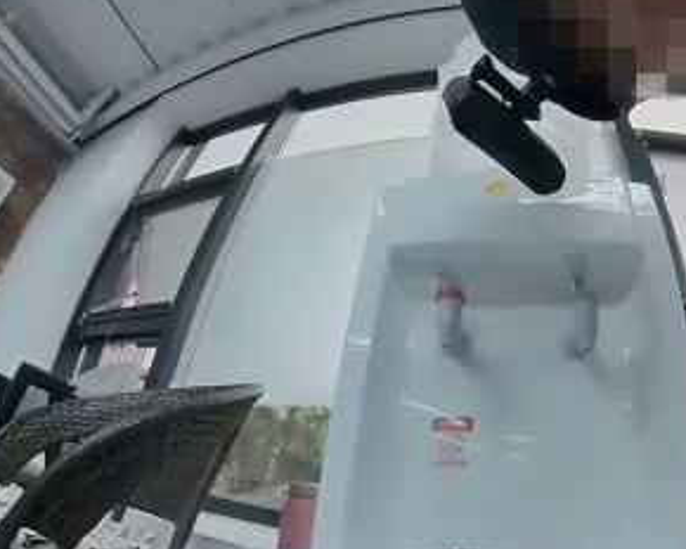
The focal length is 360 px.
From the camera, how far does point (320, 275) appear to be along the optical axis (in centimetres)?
135.8

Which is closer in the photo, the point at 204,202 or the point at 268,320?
the point at 268,320

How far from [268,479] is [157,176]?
6.893 feet

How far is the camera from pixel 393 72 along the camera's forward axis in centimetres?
197.2

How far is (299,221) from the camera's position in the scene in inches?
62.53

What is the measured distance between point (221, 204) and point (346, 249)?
28.05 inches

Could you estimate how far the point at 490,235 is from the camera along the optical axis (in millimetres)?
309

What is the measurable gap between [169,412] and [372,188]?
1321mm

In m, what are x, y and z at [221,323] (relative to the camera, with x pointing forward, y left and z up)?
(1.429, 0.478, -0.173)

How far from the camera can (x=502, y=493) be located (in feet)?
0.702

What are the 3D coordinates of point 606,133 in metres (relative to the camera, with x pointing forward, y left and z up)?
(1.252, -1.028, 0.663)

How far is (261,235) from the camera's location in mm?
1634

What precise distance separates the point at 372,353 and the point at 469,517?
15.9 centimetres

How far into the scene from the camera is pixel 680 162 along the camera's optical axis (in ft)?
3.357

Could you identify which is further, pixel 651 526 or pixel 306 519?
pixel 306 519

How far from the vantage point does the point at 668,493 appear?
0.484 feet

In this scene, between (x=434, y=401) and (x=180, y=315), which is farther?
(x=180, y=315)
